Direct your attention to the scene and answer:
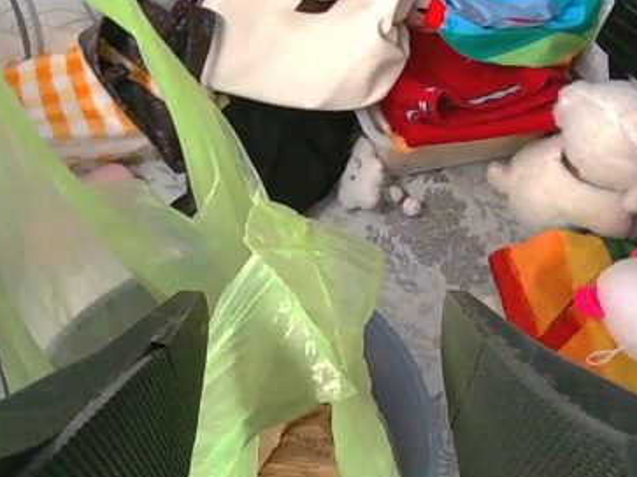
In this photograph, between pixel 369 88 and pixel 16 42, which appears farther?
pixel 16 42

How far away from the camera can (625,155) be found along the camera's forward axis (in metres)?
0.647

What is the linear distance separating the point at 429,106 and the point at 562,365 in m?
0.644

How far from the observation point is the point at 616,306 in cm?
66.5

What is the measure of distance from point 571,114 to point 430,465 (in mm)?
434

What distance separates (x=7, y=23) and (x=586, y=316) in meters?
0.736

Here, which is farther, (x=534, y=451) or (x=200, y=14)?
(x=200, y=14)

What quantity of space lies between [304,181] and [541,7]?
0.333 m

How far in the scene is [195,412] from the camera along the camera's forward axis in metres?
0.136

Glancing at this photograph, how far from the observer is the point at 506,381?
0.096 metres

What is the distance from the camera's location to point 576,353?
2.201ft

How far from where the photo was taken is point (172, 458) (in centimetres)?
11.6

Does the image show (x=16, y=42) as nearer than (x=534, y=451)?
No

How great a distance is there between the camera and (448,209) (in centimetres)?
82.6

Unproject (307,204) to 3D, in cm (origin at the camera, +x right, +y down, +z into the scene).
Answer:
(-1.2, -4.1, 81.2)

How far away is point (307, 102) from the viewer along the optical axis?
76.5cm

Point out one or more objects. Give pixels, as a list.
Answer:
- bag [285, 349]

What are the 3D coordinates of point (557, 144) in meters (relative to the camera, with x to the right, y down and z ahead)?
(0.263, -0.104, 0.747)
